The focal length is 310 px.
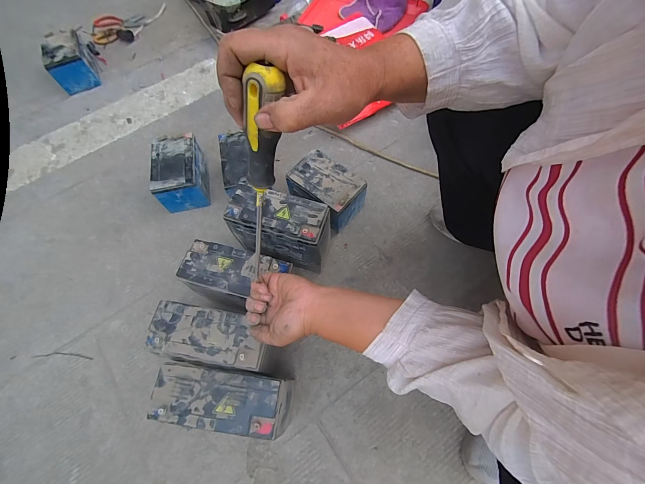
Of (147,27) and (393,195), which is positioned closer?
(393,195)

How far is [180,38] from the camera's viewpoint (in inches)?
42.67

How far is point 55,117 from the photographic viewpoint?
953 mm

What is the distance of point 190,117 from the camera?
0.89m

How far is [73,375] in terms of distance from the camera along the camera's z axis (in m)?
0.61

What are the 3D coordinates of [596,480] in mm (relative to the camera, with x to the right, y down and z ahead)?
(132, 115, 148)

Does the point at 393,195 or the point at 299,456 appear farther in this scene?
the point at 393,195

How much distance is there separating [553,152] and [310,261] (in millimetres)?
453

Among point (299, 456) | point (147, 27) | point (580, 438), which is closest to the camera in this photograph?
point (580, 438)

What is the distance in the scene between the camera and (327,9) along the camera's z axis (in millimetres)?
1061

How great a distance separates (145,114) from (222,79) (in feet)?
2.87

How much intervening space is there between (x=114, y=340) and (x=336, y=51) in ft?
2.28

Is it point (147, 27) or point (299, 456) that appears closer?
point (299, 456)

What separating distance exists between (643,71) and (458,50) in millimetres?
131

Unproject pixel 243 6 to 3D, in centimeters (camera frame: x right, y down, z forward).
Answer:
(-25.4, -76.0, 99.2)

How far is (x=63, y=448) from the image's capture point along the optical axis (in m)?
0.56

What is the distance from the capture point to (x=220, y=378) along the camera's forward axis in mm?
438

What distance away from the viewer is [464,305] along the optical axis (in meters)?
0.63

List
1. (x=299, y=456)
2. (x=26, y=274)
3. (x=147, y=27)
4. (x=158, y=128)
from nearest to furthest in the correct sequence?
(x=299, y=456) → (x=26, y=274) → (x=158, y=128) → (x=147, y=27)

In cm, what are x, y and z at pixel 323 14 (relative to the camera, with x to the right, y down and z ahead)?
(0.5, -77.9, 105.0)

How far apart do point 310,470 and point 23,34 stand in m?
1.75

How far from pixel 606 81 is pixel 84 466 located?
2.826 ft

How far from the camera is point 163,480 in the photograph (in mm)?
533
